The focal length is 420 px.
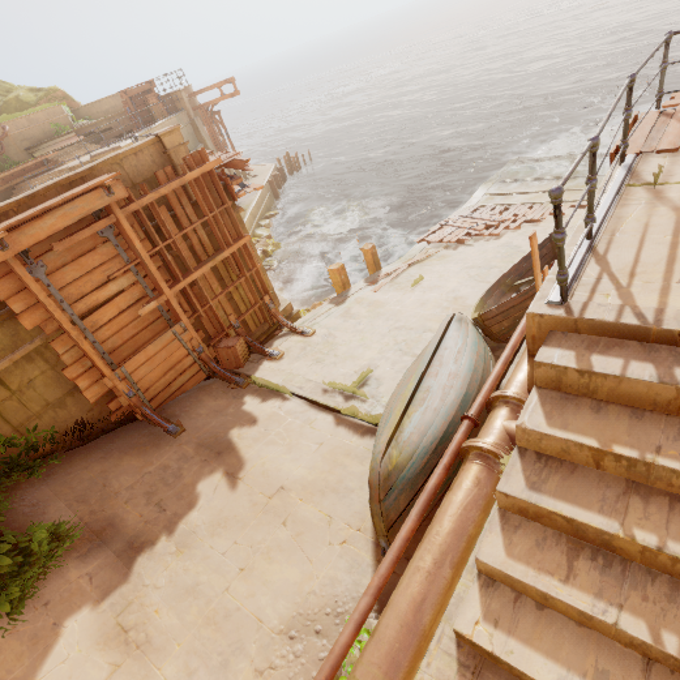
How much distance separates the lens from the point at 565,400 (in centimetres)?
339

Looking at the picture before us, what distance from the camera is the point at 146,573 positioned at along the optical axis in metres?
6.08

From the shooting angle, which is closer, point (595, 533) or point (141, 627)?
point (595, 533)

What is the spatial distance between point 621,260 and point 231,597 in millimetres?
6154

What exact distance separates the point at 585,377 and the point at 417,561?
8.34 feet

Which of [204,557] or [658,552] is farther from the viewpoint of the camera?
[204,557]

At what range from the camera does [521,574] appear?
115 inches

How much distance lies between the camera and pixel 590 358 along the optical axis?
3290 mm

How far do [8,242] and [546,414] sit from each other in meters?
8.28

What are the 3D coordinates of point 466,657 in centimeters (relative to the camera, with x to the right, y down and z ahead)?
(92, 232, 294)

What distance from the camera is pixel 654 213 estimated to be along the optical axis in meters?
4.36

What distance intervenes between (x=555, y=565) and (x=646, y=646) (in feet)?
2.01

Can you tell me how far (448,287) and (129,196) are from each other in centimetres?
867

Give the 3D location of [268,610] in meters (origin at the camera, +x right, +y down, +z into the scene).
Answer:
(-0.95, 3.58, 5.35)

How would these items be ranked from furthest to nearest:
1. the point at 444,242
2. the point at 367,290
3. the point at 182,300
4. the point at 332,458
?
the point at 444,242 > the point at 367,290 > the point at 182,300 > the point at 332,458

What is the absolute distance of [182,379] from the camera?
994cm

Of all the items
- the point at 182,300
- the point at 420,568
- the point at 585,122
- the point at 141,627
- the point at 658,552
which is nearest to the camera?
the point at 658,552

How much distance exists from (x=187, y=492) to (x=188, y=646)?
8.43ft

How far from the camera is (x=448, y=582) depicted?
13.6ft

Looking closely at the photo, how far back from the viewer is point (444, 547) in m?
4.31

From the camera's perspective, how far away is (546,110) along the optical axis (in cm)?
3327

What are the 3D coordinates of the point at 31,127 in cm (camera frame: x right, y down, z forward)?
(-1725, -1184, 2392)

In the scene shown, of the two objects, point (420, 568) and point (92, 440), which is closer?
point (420, 568)
